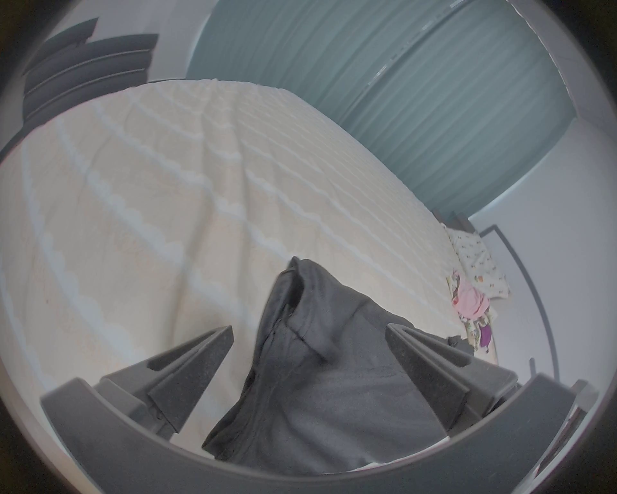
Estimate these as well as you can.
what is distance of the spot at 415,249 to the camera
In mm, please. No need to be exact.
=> Roughly 455 mm from the viewpoint.
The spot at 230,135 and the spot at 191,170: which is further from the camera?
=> It would be the spot at 230,135.
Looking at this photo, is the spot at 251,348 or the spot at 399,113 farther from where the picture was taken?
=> It would be the spot at 399,113.
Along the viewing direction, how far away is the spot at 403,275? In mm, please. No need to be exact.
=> Maybe 322 mm.
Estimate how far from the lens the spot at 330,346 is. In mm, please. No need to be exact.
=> The camera is 140 mm from the spot at 330,346.
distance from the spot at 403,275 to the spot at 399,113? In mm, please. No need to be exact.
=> Close to 1425 mm.
